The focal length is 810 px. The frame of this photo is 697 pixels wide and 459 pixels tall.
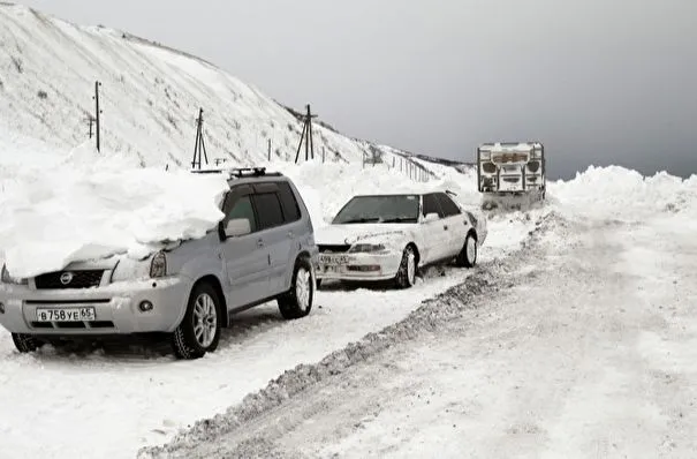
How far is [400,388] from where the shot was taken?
651 cm

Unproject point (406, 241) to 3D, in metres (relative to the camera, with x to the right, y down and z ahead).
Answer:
(0.87, 0.18, 12.33)

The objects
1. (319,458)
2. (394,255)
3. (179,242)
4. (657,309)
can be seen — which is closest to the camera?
(319,458)

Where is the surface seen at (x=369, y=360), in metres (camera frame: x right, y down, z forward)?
(0.19, 1.21, 7.56)

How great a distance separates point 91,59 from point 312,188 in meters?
39.7

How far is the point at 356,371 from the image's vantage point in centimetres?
711

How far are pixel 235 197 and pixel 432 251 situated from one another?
208 inches

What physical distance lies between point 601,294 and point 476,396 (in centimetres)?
564

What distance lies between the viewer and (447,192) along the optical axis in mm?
15211

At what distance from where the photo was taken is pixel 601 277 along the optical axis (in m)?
13.0

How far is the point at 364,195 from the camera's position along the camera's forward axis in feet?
45.6

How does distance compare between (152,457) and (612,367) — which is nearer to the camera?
(152,457)

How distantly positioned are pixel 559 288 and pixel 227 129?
201ft

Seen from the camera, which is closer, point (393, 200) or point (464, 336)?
point (464, 336)

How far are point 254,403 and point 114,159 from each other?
145 inches

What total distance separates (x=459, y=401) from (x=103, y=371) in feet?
10.3

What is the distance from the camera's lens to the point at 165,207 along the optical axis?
7.67 meters

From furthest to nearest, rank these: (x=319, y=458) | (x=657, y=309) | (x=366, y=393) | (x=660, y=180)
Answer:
1. (x=660, y=180)
2. (x=657, y=309)
3. (x=366, y=393)
4. (x=319, y=458)

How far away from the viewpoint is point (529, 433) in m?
5.27

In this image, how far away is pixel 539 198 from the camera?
32.2 metres

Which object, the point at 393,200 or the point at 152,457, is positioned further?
the point at 393,200

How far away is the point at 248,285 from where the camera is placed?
8.58m

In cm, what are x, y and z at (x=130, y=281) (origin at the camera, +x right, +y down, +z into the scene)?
(-193, 46, 721)
